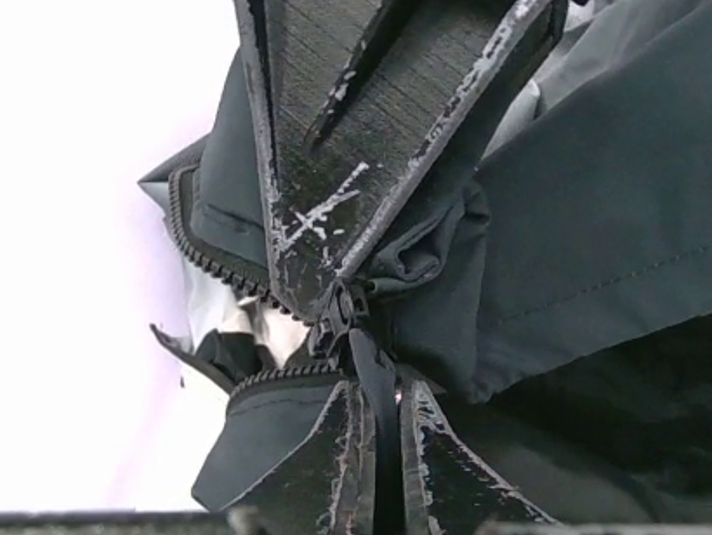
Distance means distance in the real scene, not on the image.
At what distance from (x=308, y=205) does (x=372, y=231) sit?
0.049ft

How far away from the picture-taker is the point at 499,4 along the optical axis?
11.9 centimetres

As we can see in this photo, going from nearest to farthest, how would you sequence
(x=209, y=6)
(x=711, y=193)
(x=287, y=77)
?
(x=287, y=77)
(x=711, y=193)
(x=209, y=6)

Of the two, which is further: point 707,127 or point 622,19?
point 622,19

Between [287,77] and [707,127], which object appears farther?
[707,127]

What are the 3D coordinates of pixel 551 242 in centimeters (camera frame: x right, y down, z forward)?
(5.4, -0.7, 18.7)

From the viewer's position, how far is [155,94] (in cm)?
63.1

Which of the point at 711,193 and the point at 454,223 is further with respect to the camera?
the point at 711,193

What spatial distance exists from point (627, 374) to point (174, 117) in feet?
1.61

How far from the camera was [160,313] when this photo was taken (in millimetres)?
648

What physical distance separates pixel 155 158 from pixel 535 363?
1.726 ft

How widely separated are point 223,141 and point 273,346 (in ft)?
1.27

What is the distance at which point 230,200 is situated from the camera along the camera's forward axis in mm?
155

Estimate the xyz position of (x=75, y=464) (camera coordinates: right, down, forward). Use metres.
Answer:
(-0.252, 0.177, 0.610)

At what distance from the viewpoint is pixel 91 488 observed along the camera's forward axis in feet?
2.03

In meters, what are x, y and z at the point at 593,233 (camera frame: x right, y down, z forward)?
(0.066, -0.009, 0.188)

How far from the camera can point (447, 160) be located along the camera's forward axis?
0.14m

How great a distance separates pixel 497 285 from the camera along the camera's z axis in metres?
0.18

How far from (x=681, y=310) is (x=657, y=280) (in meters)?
0.01

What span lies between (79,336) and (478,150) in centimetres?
54.0

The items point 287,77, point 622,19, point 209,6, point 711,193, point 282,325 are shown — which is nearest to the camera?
point 287,77

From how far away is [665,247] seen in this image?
0.614 ft

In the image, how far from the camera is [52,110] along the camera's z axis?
58.1cm
